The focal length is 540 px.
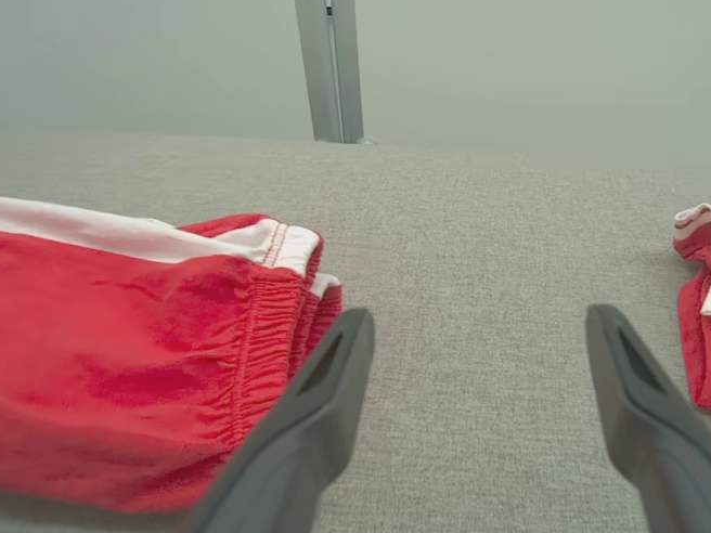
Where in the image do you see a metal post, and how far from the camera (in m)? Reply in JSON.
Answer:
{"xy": [317, 12], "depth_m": 0.714}

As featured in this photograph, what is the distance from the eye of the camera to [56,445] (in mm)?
199

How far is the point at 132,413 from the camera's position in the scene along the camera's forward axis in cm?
20.5

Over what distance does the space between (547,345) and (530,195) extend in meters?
0.155

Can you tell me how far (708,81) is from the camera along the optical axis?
2.110 ft

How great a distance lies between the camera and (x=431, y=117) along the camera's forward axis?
769 millimetres

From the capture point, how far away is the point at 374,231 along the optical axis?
1.073ft

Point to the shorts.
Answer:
(16,347)

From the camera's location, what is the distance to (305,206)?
358mm

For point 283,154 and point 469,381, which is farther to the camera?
point 283,154

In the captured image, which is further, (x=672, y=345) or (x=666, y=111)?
(x=666, y=111)

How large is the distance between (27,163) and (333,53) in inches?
16.60

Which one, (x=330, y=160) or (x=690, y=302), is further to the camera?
(x=330, y=160)

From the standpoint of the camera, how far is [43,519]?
20.4 cm

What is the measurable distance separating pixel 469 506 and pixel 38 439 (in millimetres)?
149

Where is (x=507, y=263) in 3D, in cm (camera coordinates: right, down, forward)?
(8.5, -0.1, 29.2)

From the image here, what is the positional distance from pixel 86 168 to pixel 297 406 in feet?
1.323

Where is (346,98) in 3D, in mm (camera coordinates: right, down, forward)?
(-12, -237, 778)

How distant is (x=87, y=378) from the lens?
0.213 metres
